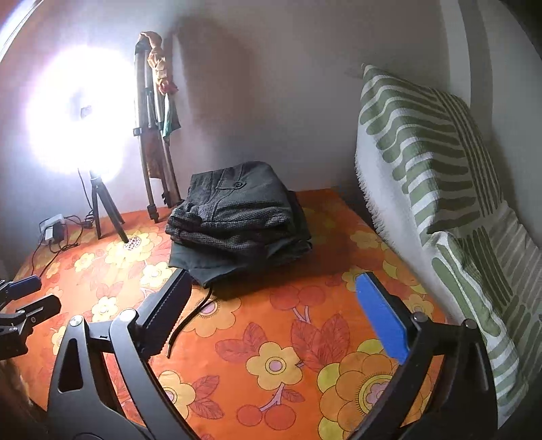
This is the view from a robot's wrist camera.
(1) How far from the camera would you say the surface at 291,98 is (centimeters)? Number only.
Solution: 49.3
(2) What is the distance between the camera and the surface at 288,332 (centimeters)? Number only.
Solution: 25.4
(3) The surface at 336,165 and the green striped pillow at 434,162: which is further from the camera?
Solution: surface at 336,165
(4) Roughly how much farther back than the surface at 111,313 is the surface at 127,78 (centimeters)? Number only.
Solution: 10.4
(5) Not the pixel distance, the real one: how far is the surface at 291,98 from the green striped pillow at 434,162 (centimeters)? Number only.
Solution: 39.1
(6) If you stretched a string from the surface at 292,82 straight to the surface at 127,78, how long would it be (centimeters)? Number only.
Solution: 44.5
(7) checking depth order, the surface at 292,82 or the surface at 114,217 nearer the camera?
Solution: surface at 114,217
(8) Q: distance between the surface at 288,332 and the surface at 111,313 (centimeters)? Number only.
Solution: 30.1
